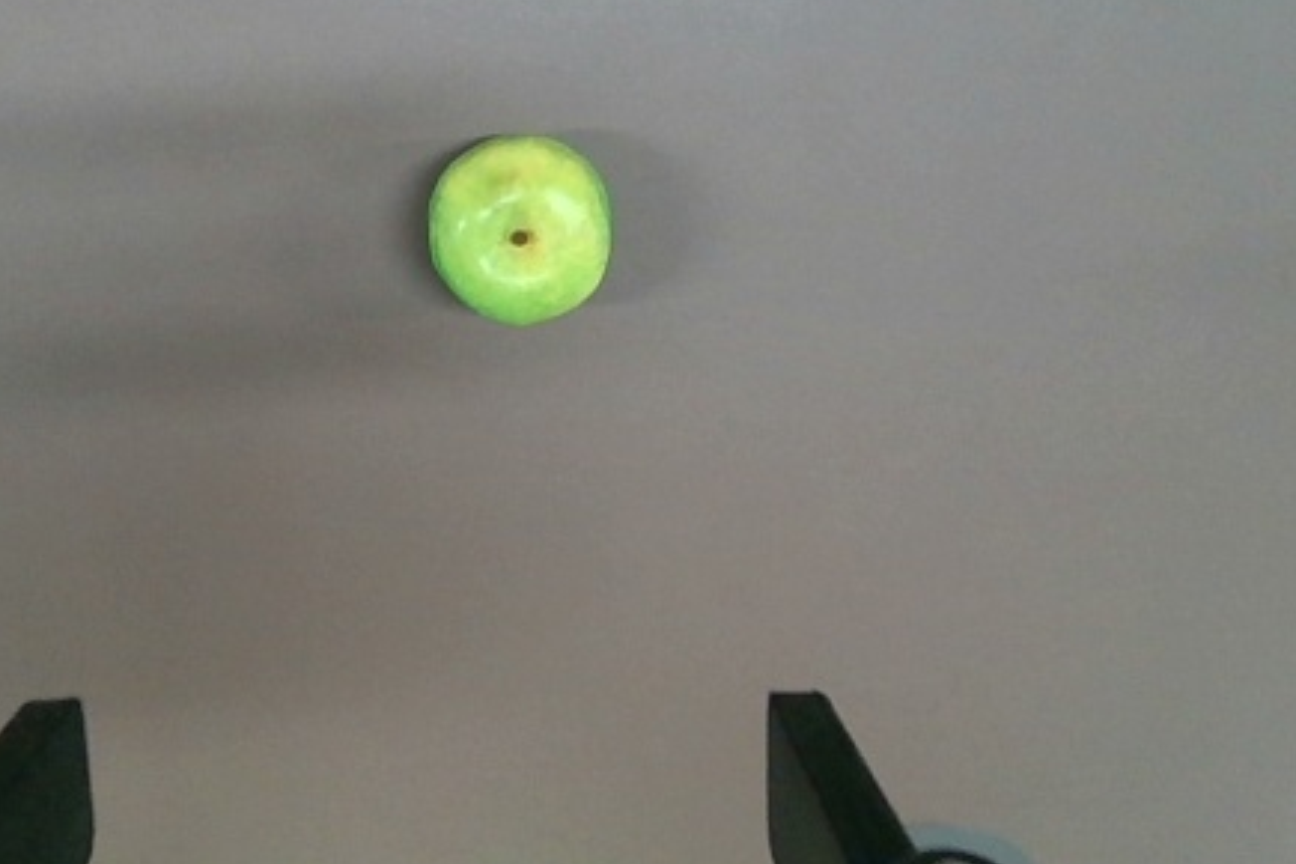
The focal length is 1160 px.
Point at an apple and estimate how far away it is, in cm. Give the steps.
Position in the image: (519, 204)
Opposite edges: (519, 135), (519, 323)
Size in pixels = 323 − 135 = 188 px
Actual size ≈ 7.9 cm
Distance from the camera = focal length × actual size / size in pixels = 1160 × 7.9 / 188 = 48.7 cm
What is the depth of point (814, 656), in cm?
60.9
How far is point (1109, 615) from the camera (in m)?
0.605
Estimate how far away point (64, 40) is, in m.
0.515
